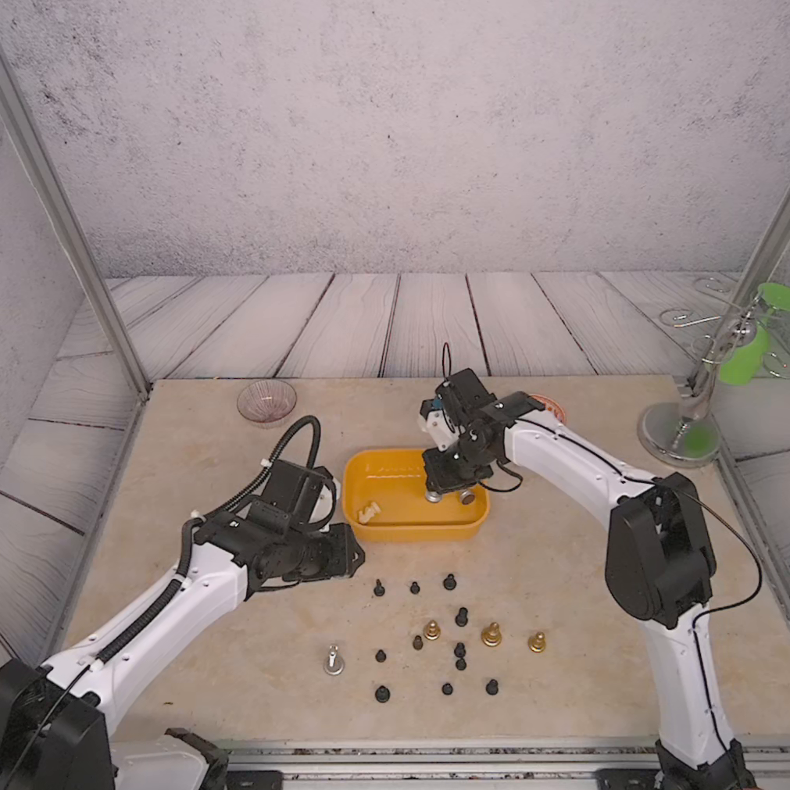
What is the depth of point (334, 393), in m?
1.23
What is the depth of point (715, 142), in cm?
90.4
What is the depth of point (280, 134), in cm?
89.6
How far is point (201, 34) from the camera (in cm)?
79.6
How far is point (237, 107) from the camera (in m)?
0.86
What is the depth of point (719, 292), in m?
0.97
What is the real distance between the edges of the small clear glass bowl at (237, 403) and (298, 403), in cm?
11.8
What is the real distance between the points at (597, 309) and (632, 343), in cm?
12.6
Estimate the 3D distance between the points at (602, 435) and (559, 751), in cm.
56.6
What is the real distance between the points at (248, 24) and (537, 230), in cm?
54.0
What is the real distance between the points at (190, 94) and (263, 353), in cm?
50.2
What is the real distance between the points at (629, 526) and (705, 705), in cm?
23.8
